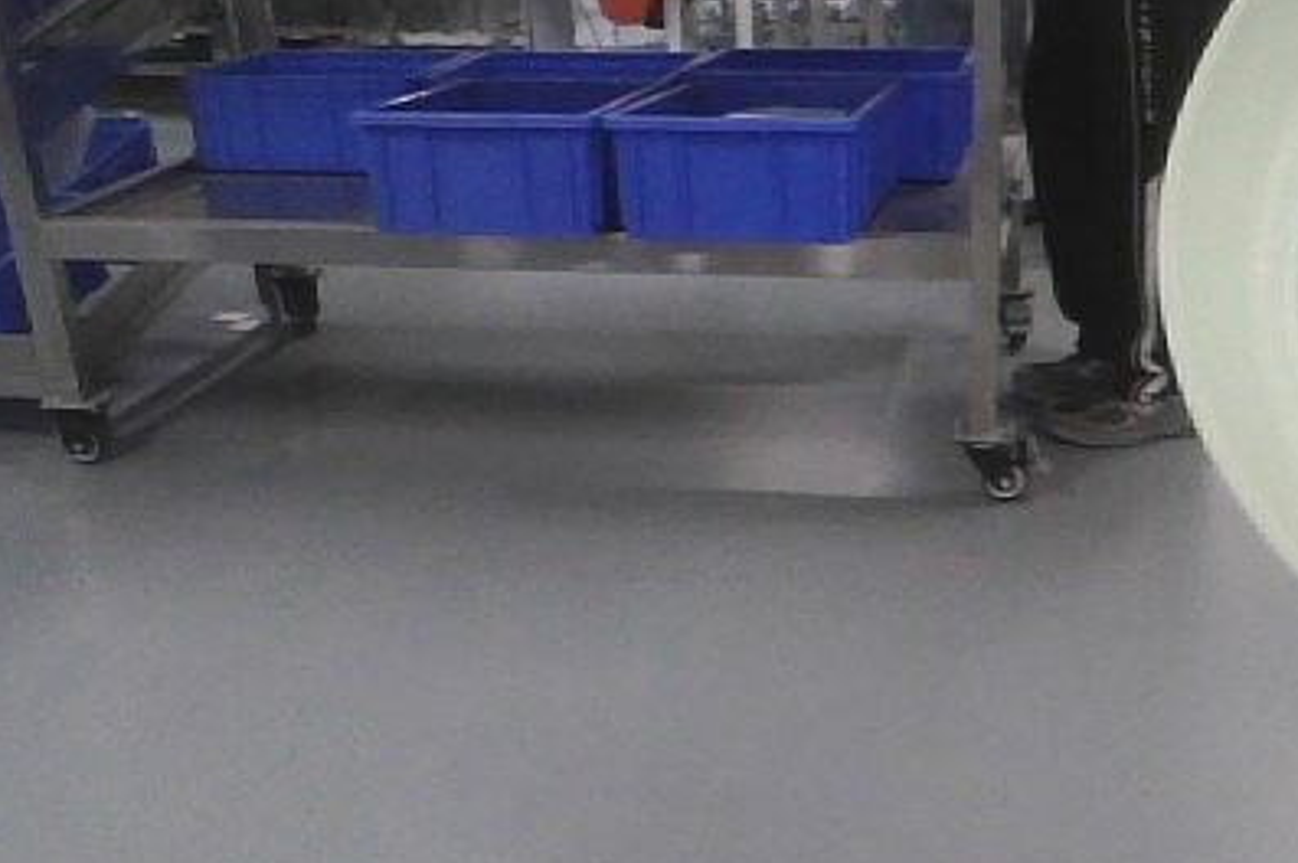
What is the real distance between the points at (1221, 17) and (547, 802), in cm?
152.9
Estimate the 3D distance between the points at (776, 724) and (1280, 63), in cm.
161.7
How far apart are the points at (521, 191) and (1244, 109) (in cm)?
211.6
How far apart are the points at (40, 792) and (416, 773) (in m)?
0.399
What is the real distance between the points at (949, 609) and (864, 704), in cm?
26.7
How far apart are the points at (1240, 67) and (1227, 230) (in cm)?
3.2
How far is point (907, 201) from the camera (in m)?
2.504
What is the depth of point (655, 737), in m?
1.824
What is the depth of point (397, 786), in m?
1.759
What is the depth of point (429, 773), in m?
1.773
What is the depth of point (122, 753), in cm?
179.7
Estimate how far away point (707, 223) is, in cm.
224.6
